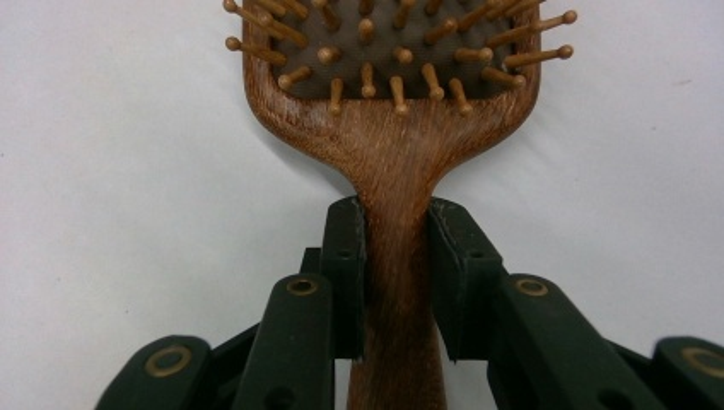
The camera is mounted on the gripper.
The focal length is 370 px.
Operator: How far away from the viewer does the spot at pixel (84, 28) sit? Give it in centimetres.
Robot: About 12.0 cm.
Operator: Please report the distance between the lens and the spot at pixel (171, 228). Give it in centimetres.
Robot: Roughly 11.4 cm.
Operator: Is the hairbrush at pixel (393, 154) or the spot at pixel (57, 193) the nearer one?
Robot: The hairbrush at pixel (393, 154) is nearer.
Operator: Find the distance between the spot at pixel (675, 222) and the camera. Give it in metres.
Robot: The spot at pixel (675, 222) sits about 0.117 m away.
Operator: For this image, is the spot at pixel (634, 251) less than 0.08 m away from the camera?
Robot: no
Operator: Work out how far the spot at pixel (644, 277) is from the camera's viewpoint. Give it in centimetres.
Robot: Its depth is about 11.5 cm.
